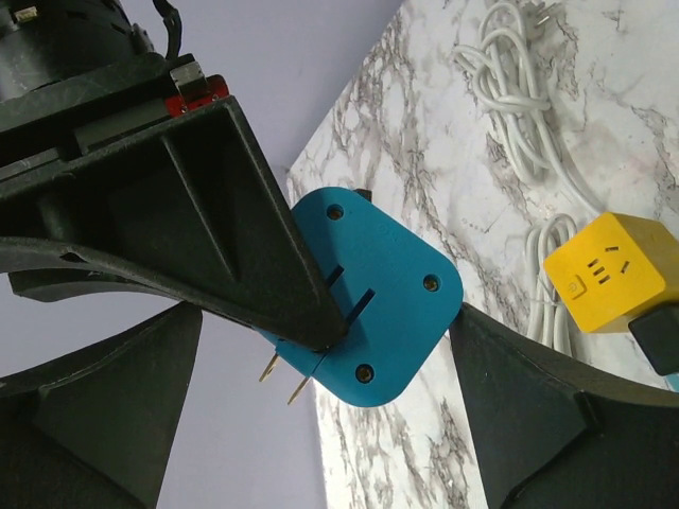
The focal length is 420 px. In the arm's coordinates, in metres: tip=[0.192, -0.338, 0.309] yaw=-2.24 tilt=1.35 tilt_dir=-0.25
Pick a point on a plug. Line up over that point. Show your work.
Plug: pixel (616, 269)
Going straight down, the gripper lands at: (324, 312)
Gap right in the picture ≈ 0.002 m
Gap up in the picture ≈ 0.036 m
Picture right, in the arm's axes = (cos(yaw), sin(yaw)) = (cos(-2.24), sin(-2.24)) = (-0.620, -0.784)
Picture up, in the arm's axes = (-sin(yaw), cos(yaw)) = (0.784, -0.620)
Move = gap right * picture right + gap up * picture up = 0.002 * (-0.620, -0.784) + 0.036 * (0.784, -0.620) = (0.027, -0.024) m
Goal = tip + move = (0.192, -0.338) + (0.027, -0.024) = (0.219, -0.362) m
Length of the move = sqrt(0.027^2 + (-0.024)^2) = 0.036 m
Lined up already (within 0.02 m)? 0.036 >= 0.02, so no
